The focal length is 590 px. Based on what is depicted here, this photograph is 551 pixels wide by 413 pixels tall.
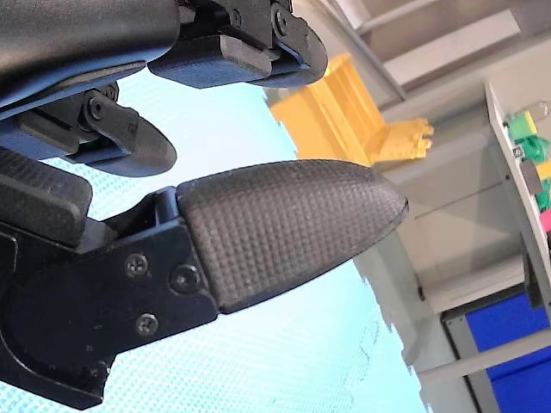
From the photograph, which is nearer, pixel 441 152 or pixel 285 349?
pixel 285 349

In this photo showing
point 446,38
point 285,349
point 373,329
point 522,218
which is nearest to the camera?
point 285,349

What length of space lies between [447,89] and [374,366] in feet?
6.177

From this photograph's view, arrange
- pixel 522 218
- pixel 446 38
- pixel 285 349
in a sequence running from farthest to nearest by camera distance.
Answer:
pixel 446 38 → pixel 522 218 → pixel 285 349

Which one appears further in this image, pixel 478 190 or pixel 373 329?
pixel 478 190

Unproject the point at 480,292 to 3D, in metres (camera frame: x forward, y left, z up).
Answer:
(2.545, -1.183, -0.269)

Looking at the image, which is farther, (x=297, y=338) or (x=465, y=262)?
(x=465, y=262)

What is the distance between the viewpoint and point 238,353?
348mm

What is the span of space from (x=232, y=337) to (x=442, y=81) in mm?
2061

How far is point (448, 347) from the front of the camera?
267.6cm

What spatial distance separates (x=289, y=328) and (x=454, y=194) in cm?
224.1

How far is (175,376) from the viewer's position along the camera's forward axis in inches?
11.63

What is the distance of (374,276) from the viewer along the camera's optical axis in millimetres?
2135

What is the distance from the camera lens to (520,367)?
2521 mm

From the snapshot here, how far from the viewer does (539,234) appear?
4.704ft

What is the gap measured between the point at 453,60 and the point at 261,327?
2.029 m

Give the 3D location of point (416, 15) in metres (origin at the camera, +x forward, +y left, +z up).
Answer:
(2.029, -0.719, 0.871)

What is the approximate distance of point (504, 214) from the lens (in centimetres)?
235.0

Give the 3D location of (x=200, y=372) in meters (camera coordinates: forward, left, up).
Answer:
(0.313, 0.018, -0.075)

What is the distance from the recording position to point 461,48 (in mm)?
2019

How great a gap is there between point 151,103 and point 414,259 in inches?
96.29

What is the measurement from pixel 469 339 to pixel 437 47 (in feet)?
4.689

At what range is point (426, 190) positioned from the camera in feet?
8.146
